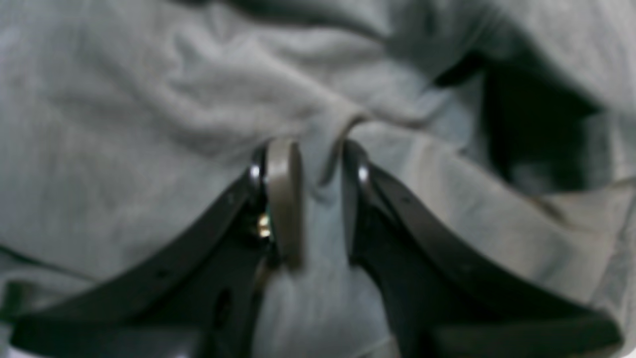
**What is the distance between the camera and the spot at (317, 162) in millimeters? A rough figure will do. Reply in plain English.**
The spot at (317, 162) sits about 107 mm away.

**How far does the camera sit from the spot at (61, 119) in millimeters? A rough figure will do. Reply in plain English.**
Roughly 98 mm.

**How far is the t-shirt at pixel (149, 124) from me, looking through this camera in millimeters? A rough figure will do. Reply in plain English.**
Roughly 104 mm.

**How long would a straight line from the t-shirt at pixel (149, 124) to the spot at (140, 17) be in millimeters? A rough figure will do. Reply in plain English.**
The distance is about 38 mm.

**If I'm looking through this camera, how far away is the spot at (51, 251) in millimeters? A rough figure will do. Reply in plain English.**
Maybe 91 mm.

